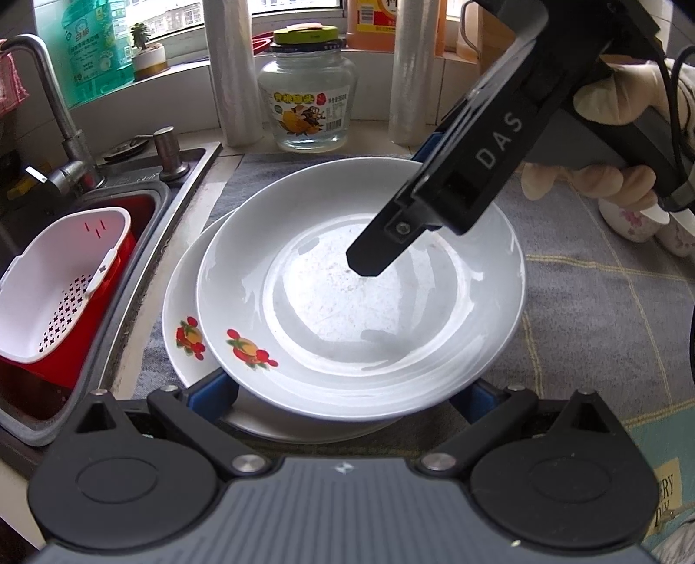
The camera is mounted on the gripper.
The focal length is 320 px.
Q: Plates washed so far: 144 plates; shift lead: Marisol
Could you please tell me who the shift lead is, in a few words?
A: The shift lead is Marisol.
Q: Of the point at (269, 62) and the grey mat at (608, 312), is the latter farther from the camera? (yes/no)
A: no
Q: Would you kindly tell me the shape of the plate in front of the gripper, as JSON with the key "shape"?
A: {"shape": "round"}
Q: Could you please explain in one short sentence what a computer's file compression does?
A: It encodes data so that it takes up less storage space.
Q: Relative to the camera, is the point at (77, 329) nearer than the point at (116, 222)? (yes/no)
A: yes
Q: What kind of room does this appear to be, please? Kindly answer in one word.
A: Kitchen
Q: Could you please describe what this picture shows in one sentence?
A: A dark gripper marked "DAS" is at a white plate with a red and yellow decoration, which overlaps another plate on a grey cloth beside a sink, while a gloved hand is visible at the upper right.
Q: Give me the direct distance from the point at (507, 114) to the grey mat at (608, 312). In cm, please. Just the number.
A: 20
